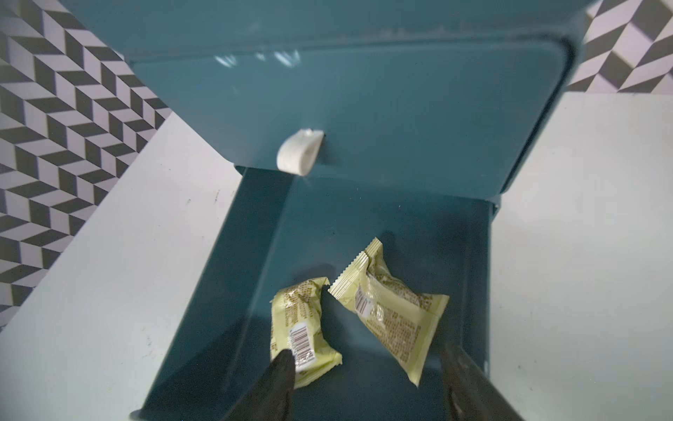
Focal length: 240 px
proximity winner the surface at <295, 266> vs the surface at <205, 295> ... the surface at <205, 295>
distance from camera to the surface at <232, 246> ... 0.18 m
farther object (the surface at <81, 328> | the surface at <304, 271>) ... the surface at <81, 328>
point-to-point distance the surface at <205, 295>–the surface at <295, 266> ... 0.07 m
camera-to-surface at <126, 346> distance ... 0.22 m
